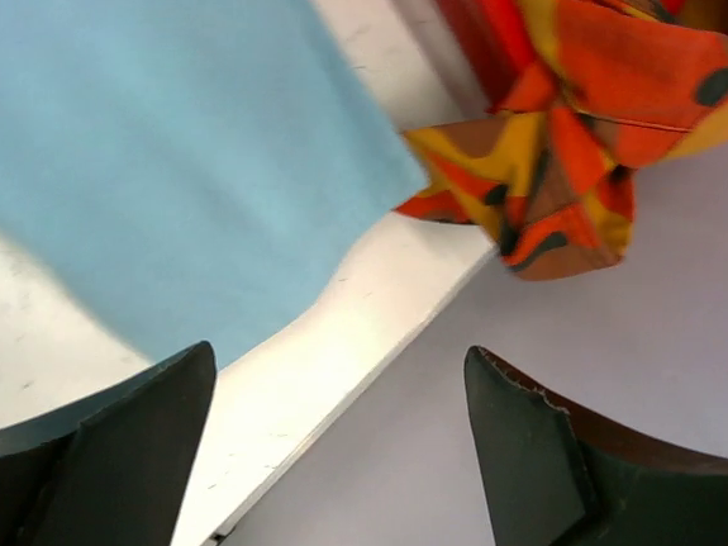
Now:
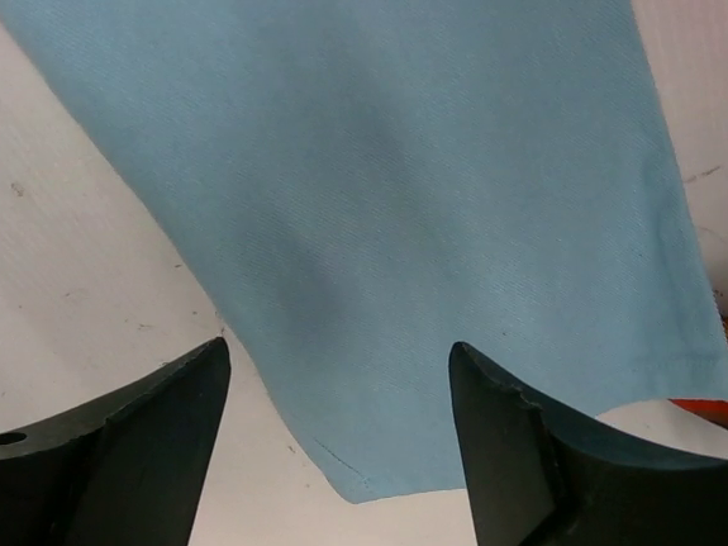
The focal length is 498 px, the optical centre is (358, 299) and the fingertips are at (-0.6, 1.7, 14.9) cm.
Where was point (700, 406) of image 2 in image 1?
[418, 207]
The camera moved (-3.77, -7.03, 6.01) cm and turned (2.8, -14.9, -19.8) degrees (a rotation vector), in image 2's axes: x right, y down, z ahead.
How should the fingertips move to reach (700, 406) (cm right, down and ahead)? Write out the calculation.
Same point in image 1: (418, 207)
Lens distortion: small
Corrected for the turn = (418, 207) rotated by (-2.8, 14.9, 19.8) degrees = (580, 276)
Parallax in y = 276 − 406 = -130 px
Pixels from centre = 276 − 299 = -23 px
Depth = (focal length × move down − pixels from centre × move ahead) / parallax = (498 × (-7.03) − (-23) × 6.01) / (-130) = (-3500.94 − (-138.23)) / (-130) = -3362.71 / (-130) = 25.9 cm
Right of the camera ≈ 18.1 cm
Down from the camera ≈ 5.6 cm
From the fingertips = (right, down, depth) − fingertips = (18.1, 5.6, 25.9) − (-0.6, 1.7, 14.9) = (18.7, 3.9, 11.0) cm
Between the fingers? no
